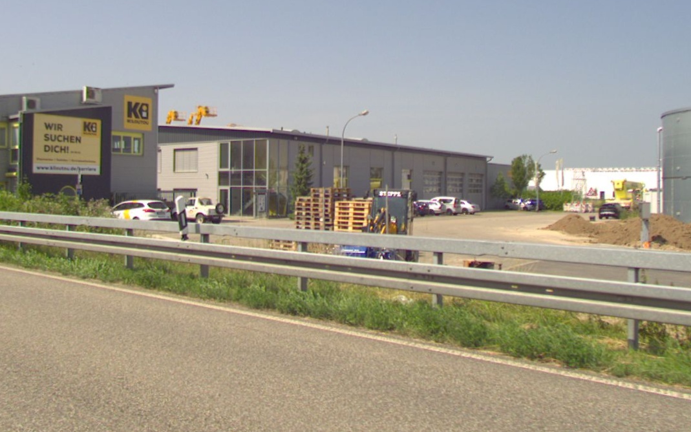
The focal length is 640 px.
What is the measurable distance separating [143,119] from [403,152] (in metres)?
32.2

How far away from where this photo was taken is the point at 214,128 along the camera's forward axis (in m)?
50.6

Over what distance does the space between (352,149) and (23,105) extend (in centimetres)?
3086

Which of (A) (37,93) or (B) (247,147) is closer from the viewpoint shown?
(A) (37,93)

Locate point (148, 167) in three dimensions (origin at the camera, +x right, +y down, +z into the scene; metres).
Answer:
(-12.36, -2.98, 39.57)

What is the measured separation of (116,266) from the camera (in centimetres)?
1196

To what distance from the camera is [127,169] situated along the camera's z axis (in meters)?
38.3

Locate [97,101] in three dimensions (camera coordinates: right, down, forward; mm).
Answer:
(-14349, -6421, 36014)

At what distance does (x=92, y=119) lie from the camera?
115ft

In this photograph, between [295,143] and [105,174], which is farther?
[295,143]

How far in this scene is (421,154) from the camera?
68761mm

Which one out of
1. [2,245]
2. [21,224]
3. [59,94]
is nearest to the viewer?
[21,224]

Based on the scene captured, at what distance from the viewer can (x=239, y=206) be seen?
53.4m

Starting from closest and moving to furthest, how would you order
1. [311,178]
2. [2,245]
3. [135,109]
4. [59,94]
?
[2,245]
[59,94]
[135,109]
[311,178]

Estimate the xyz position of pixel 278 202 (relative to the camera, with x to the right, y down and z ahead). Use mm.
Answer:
(-5215, -1064, 49445)

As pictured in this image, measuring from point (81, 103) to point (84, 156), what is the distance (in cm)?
332

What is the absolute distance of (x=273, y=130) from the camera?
4755 cm

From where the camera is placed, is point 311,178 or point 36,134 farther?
point 311,178

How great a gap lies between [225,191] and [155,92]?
12831 millimetres

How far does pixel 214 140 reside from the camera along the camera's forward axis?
5114 centimetres

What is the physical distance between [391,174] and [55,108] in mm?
35885

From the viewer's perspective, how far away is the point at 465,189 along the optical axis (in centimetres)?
7846

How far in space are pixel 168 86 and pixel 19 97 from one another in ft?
32.1
